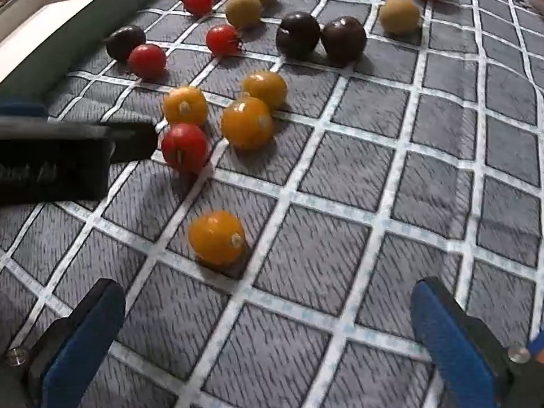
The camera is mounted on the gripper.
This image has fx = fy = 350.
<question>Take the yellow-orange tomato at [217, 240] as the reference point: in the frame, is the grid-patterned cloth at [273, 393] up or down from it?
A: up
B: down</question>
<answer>B</answer>
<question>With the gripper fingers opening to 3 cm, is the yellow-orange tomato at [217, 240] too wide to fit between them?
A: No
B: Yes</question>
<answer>A</answer>
